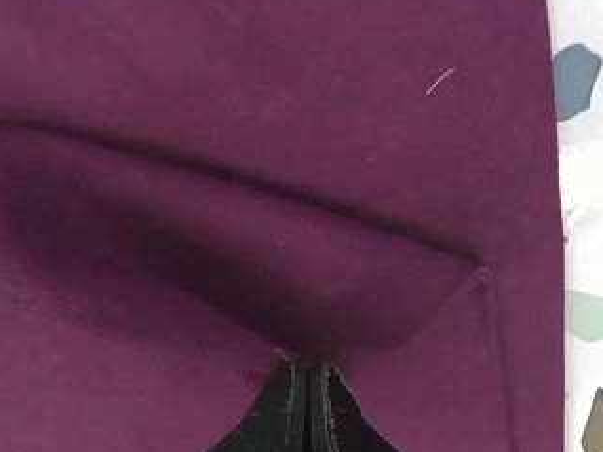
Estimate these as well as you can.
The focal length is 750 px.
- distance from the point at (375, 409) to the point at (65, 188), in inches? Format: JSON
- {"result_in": 3}
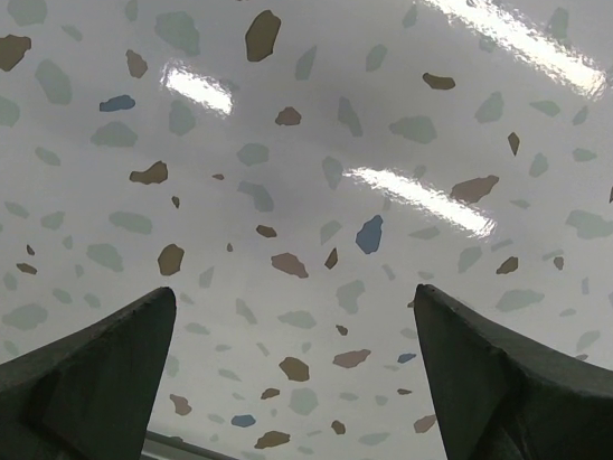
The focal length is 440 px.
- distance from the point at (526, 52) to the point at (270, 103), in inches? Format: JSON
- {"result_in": 4}
